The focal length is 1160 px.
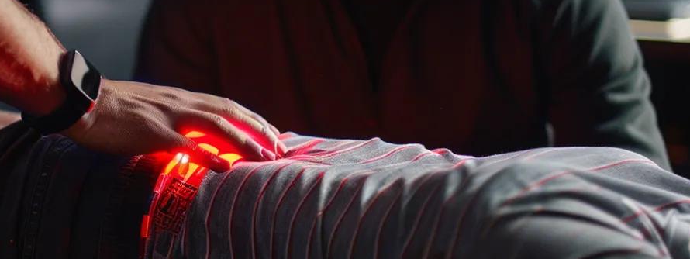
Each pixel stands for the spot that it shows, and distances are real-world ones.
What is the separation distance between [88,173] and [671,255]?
1.85 feet

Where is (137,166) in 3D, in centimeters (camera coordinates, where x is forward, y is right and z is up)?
(117, -21, -4)

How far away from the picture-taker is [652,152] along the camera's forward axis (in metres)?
1.68

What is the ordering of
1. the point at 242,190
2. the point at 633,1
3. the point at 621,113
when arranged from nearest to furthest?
the point at 242,190
the point at 621,113
the point at 633,1

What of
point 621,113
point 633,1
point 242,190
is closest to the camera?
point 242,190

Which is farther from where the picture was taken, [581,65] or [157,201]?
[581,65]

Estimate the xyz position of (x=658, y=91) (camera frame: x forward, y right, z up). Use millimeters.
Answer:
(2693, 698, 84)

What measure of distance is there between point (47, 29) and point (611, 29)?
0.92m

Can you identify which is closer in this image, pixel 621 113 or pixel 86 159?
pixel 86 159

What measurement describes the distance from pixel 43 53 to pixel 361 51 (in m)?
0.74

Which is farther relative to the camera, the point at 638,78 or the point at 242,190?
the point at 638,78

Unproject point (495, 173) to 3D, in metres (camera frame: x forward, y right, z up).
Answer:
(1.02, 0.13, -0.04)

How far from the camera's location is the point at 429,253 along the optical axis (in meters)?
0.98

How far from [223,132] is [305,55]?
2.20ft

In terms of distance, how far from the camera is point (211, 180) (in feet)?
3.75

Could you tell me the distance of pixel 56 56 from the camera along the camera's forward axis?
1.14m

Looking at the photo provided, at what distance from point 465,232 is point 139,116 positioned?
0.37 metres

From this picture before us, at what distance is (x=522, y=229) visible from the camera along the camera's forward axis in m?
0.94

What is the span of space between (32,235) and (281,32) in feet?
2.51

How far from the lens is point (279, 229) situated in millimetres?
1069

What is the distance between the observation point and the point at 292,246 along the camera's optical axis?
3.46 ft

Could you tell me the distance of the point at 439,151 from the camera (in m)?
1.23

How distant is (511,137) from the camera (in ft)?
6.02
